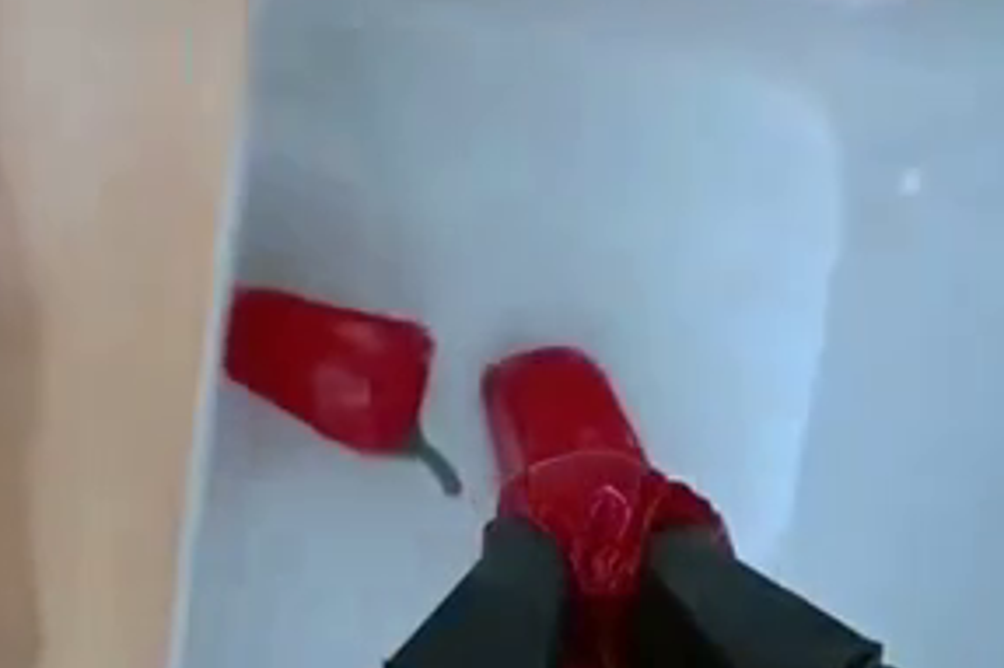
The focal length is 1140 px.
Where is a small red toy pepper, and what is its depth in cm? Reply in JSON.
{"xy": [337, 361], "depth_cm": 20.7}
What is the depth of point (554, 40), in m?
0.23
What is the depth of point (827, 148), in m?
0.25
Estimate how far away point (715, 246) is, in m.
0.24
